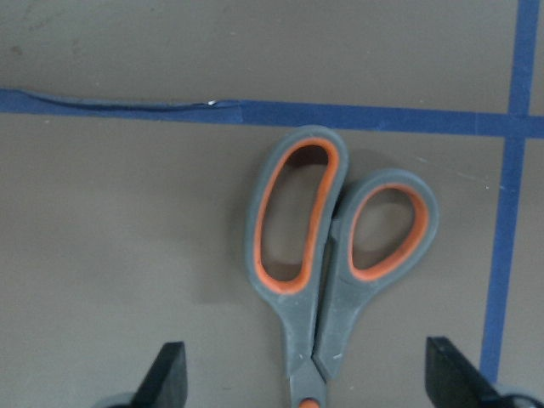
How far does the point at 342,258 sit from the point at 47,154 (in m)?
0.125

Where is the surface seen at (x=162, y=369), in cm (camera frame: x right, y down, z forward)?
(-3.5, 5.2, 12.4)

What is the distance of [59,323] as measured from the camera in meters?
0.164

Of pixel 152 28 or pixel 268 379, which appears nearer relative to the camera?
pixel 152 28

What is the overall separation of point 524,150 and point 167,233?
0.526ft

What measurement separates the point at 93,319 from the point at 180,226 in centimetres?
5.4

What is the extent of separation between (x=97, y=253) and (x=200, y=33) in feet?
0.322

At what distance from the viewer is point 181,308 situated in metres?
0.168

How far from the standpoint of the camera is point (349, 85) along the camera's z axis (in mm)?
164

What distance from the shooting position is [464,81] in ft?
0.553

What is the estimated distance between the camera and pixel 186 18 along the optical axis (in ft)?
0.507

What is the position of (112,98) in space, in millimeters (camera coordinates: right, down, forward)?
(-63, -42, 155)

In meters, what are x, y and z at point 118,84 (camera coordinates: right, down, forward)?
(-0.061, -0.048, 0.155)

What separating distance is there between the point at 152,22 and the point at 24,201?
3.43 inches

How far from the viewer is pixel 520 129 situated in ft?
0.570

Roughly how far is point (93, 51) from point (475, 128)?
161 millimetres

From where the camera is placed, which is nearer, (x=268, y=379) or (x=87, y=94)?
(x=87, y=94)

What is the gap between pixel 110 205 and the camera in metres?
0.160

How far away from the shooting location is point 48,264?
16.0cm

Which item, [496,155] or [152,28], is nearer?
[152,28]

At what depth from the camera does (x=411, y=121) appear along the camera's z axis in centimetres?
16.8
